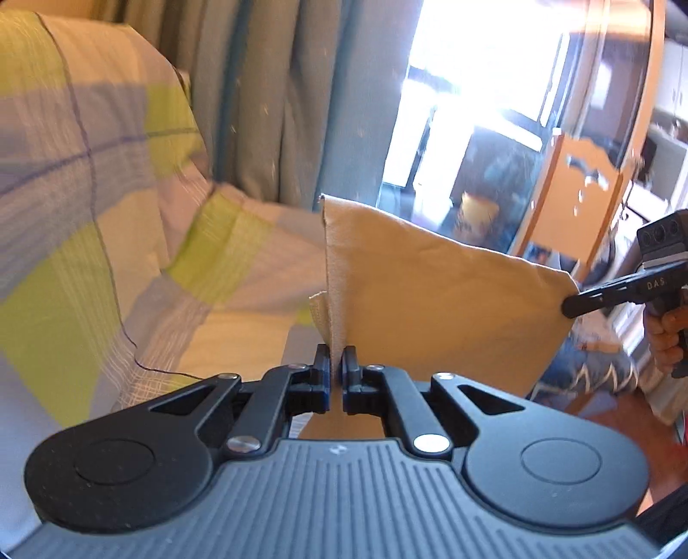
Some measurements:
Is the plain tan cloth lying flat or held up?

Held up

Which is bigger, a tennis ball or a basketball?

A basketball

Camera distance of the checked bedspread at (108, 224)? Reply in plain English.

0.29 m, roughly.

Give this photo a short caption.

Two grippers holding up a tan cloth

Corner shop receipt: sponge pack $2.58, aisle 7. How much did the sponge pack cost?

The sponge pack cost $2.58.

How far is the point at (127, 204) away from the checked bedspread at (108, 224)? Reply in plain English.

Approximately 0.05 m.

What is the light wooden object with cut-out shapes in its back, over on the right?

It is a wooden chair.

